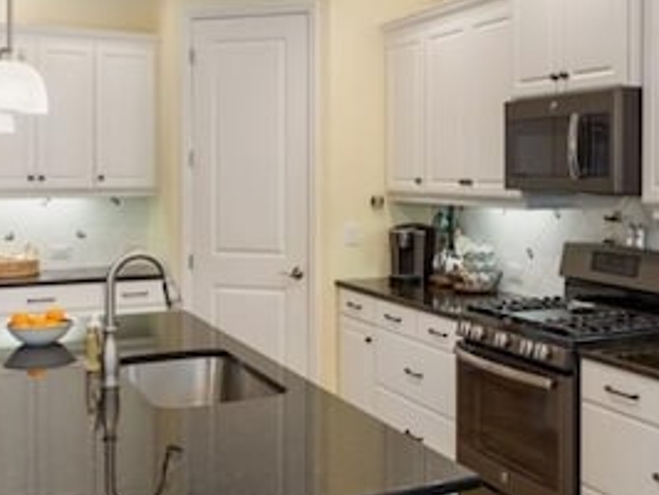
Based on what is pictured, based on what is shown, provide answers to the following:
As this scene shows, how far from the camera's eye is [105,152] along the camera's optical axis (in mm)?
5604

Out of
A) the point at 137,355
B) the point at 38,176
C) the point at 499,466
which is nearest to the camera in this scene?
the point at 137,355

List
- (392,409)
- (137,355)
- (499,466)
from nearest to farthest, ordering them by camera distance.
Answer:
(137,355) → (499,466) → (392,409)

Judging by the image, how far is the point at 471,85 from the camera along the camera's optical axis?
4.33 m

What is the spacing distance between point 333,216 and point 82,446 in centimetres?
312

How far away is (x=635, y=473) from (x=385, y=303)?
5.92ft

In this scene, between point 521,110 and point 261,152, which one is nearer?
point 521,110

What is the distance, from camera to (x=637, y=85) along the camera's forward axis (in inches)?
127

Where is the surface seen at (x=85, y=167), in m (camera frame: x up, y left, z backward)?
(0.51, 1.49, -5.57)

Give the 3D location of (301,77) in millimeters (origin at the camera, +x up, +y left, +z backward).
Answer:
(978, 159, -5056)

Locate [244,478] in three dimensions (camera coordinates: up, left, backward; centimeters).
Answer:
(-45, 16, -182)

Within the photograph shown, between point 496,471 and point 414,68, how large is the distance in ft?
7.20

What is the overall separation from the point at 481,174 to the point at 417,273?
0.88 m

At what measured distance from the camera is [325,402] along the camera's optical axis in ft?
7.78

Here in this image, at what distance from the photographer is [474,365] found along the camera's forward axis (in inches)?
147

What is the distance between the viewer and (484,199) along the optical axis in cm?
430

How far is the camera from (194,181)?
5344mm

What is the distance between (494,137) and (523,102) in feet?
1.43

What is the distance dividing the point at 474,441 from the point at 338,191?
1777 mm

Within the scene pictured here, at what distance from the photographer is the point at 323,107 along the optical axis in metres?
5.00

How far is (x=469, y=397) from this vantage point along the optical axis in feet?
12.5

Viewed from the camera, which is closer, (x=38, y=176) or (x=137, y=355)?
(x=137, y=355)
